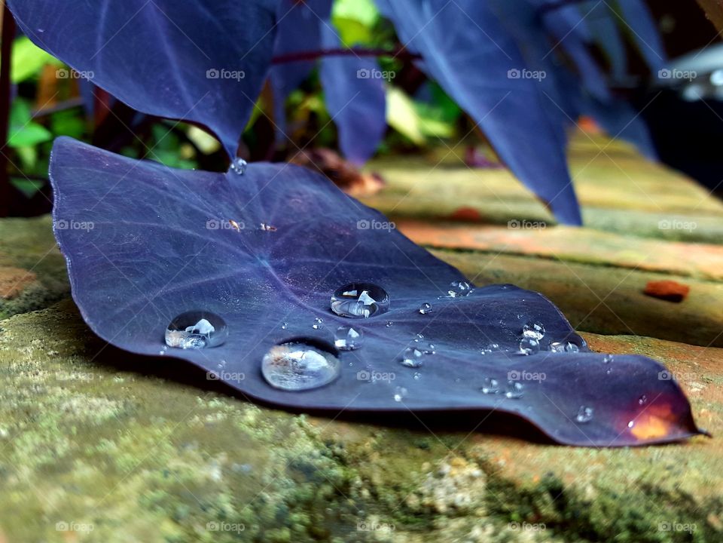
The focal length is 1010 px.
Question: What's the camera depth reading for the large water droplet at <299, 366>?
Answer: 17.7 centimetres from the camera.

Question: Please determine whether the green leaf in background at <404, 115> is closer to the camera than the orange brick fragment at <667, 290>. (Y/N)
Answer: N.

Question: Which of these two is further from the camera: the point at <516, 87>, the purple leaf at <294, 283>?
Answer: My answer is the point at <516, 87>.

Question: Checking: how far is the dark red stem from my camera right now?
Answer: Roughly 29.9 centimetres.

